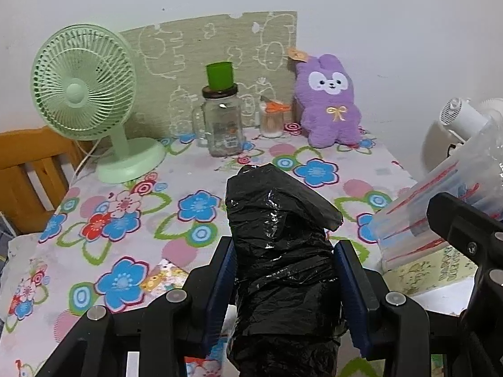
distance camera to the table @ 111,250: 0.346 m
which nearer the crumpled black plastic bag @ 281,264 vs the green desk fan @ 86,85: the crumpled black plastic bag
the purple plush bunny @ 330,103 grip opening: 0.116 m
